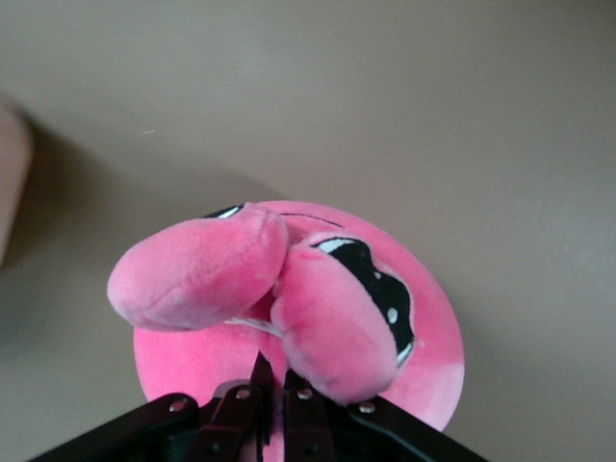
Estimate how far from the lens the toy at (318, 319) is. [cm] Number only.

11.1

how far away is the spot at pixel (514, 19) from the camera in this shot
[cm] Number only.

29.8

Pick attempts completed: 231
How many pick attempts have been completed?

231 pick attempts

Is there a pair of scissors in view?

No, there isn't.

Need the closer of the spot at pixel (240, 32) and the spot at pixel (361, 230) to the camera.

spot at pixel (361, 230)

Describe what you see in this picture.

A round pink plush with black and white eye patches sits on a plain greyish surface, with two stubby parts sticking out toward the camera. The black jaws of a gripper reach in from the bottom edge, right by the plush. Part of a pale pinkish object shows at the left edge.

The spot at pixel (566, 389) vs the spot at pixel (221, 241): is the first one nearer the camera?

Nope

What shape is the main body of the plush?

Round, like a ball

